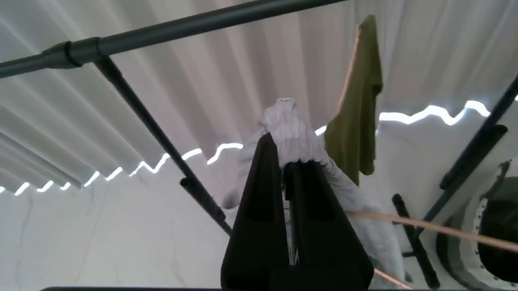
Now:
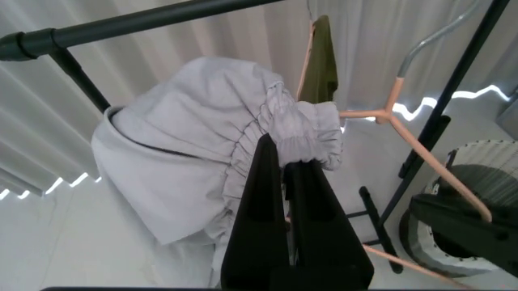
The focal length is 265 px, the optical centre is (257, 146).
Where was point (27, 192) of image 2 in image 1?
[68, 184]
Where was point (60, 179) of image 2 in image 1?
[97, 172]
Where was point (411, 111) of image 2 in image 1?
[453, 115]
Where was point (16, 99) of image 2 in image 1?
[61, 97]
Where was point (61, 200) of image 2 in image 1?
[97, 192]
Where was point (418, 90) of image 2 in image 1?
[463, 93]
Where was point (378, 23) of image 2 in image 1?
[421, 22]
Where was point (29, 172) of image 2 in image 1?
[70, 165]
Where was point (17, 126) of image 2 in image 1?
[61, 123]
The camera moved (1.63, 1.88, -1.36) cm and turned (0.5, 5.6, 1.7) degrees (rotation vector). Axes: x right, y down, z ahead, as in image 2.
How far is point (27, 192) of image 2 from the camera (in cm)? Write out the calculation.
Same point in image 1: (68, 184)
Lens distortion: small
Corrected for the turn = (68, 184) rotated by (-0.5, -5.6, -1.7) degrees = (27, 196)
Shift in y = 196 − 192 = 4 px, too small to triangulate
Estimated depth ≈ 164.4 cm
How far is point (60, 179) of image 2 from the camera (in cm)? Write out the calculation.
Same point in image 1: (97, 172)
Lens distortion: small
Corrected for the turn = (97, 172) rotated by (-0.5, -5.6, -1.7) degrees = (60, 182)
Shift in y = 182 − 179 = 3 px, too small to triangulate
Estimated depth ≈ 162.5 cm
